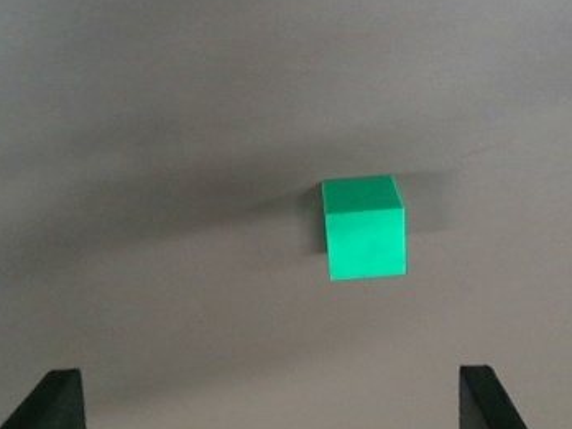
Sideways adjustment for the green cube seen at x=364, y=207? [centimetres] Count right as positive.

+3

Depth estimate for the green cube seen at x=364, y=207, please. [centimetres]

28

